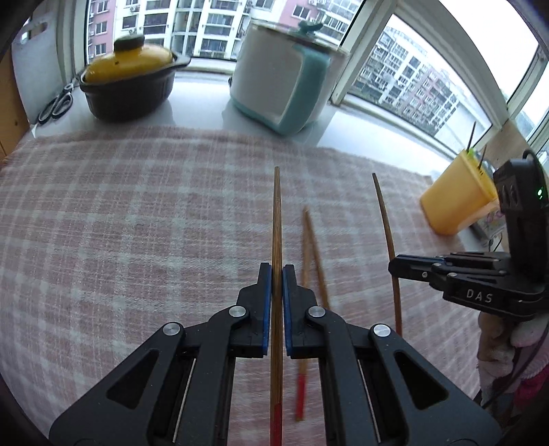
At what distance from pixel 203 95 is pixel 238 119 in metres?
0.095

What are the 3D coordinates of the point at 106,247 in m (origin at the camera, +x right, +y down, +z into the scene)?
(-0.153, 0.028, 0.146)

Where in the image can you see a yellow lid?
(129,62)

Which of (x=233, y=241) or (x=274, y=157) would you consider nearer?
(x=233, y=241)

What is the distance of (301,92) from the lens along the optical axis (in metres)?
0.217

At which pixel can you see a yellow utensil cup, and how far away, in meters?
(453, 202), 0.266 meters

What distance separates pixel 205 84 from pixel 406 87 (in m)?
0.570

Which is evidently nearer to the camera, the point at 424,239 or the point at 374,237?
the point at 374,237

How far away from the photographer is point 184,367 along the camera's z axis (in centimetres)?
5.9

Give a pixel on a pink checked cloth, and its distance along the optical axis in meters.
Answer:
(137, 223), 0.169 meters

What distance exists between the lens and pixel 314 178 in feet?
0.896

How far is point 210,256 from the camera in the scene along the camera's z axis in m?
0.177

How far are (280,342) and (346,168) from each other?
273mm

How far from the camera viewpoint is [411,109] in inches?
21.06

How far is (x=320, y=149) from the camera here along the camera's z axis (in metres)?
0.315

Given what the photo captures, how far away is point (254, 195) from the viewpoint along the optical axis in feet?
0.748

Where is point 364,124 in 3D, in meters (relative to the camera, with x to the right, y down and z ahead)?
(0.218, -0.226, 0.453)

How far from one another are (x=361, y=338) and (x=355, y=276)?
0.157 m

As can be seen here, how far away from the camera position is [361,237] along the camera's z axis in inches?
9.64

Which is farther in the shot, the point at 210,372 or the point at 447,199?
the point at 447,199
